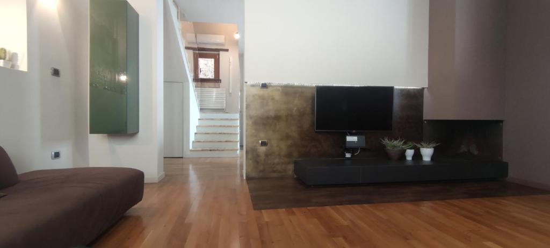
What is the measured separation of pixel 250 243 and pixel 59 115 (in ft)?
11.0

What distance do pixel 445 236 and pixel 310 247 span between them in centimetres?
111

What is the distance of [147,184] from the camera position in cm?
355

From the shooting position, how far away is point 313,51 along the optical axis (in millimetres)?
3859

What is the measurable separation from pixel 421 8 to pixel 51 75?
18.4ft

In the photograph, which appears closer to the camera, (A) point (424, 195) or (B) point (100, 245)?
(B) point (100, 245)

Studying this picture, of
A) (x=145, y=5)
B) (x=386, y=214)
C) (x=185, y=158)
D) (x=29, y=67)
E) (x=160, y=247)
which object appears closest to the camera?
(x=160, y=247)

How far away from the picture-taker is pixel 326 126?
382cm

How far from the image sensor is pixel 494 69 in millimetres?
3738

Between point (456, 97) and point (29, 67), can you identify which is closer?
point (29, 67)

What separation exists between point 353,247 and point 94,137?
3616 mm

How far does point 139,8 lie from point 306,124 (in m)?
3.00

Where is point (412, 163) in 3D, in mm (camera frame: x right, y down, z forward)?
(1994, 570, 3588)

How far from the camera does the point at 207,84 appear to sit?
29.5 ft

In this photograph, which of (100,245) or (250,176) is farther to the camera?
(250,176)

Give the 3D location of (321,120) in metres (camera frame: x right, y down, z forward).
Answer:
(0.72, -0.05, 3.81)

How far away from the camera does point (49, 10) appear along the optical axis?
10.6ft

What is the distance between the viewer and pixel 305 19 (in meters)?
3.84

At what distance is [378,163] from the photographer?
140 inches

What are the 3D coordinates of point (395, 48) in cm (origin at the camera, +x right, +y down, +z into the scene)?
(198, -124, 406)

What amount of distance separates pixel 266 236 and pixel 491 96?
13.2 ft

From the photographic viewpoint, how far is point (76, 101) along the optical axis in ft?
12.2

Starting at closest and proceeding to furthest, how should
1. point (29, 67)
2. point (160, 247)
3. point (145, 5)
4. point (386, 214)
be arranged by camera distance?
point (160, 247)
point (386, 214)
point (29, 67)
point (145, 5)
